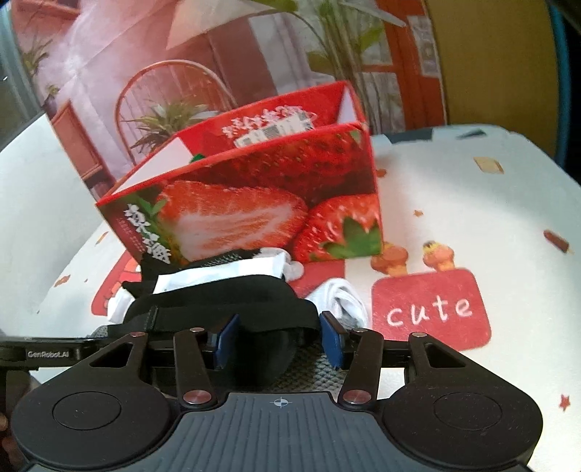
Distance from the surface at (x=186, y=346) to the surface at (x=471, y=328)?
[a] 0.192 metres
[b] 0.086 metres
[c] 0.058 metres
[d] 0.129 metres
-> [a]
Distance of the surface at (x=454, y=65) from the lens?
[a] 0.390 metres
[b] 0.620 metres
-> [a]
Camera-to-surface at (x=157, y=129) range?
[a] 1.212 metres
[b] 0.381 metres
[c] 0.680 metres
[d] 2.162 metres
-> [c]
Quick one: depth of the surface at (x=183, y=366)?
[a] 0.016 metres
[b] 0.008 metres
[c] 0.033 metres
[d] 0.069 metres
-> [d]
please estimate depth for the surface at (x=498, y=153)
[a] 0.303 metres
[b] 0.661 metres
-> [a]
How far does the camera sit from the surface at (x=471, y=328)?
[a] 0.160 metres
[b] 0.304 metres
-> [a]
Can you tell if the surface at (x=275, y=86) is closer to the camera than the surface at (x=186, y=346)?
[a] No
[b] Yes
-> [a]
